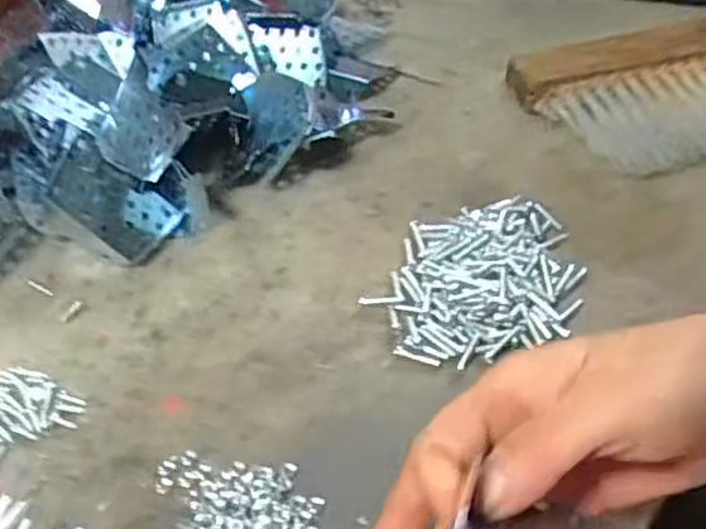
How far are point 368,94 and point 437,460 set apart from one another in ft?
1.093

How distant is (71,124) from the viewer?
0.444 m

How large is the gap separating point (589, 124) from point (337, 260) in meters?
0.190

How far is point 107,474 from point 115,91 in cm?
24.1

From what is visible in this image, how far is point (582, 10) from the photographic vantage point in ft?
1.951

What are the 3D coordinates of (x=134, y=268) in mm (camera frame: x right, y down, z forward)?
(-122, 2, 439)

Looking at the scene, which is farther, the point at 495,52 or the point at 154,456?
the point at 495,52

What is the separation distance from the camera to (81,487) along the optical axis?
1.128ft

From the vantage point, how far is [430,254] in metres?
0.425

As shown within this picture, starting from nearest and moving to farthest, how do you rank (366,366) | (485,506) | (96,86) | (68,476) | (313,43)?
1. (485,506)
2. (68,476)
3. (366,366)
4. (96,86)
5. (313,43)

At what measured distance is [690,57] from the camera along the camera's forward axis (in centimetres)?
52.3

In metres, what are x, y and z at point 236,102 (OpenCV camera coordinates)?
(-0.069, -0.096, 0.472)

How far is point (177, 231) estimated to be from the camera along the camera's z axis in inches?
17.92

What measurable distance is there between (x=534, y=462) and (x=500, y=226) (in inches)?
7.95

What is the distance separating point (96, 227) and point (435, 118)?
0.231 metres

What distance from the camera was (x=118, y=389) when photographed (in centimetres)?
37.9

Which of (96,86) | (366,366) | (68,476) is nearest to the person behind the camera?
(68,476)

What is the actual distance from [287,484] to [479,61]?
0.349 meters

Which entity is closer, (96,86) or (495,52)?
(96,86)

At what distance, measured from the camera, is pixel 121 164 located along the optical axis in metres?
0.444

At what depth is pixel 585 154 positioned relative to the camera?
1.611ft

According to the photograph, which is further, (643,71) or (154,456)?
(643,71)

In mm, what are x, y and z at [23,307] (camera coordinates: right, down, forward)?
(-177, 23, 420)
